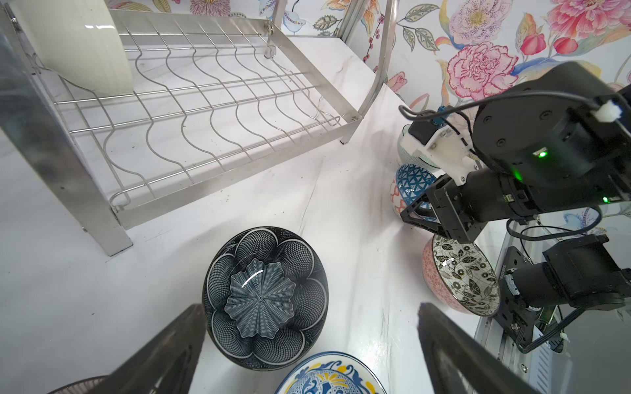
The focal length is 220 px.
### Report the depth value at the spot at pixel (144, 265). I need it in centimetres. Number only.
22.4

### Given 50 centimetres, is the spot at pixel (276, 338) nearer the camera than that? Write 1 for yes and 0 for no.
1

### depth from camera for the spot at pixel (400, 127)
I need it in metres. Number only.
0.583

